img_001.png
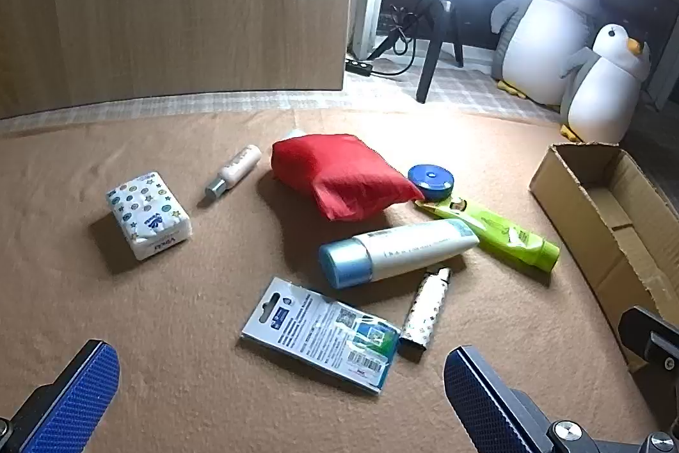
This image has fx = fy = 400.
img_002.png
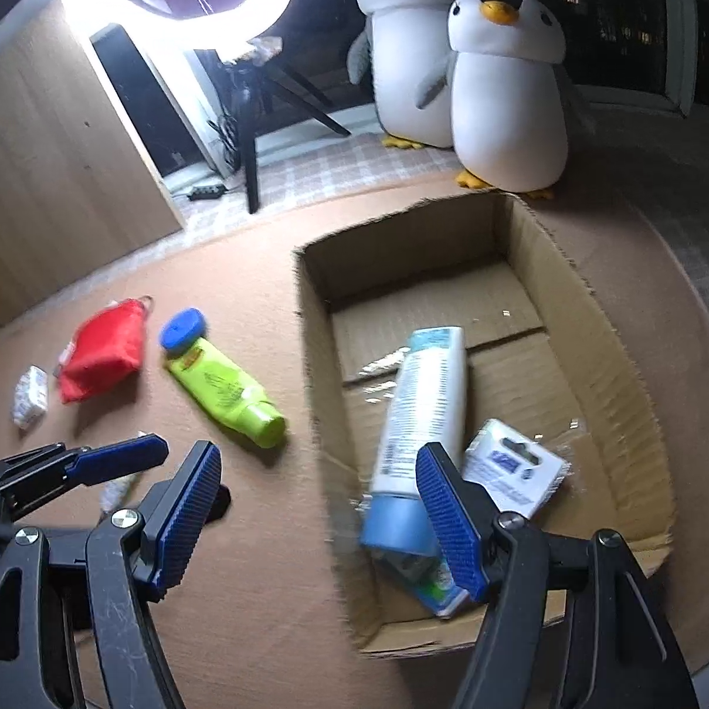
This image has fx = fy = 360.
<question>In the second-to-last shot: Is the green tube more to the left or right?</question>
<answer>right</answer>
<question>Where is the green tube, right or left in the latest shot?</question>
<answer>left</answer>
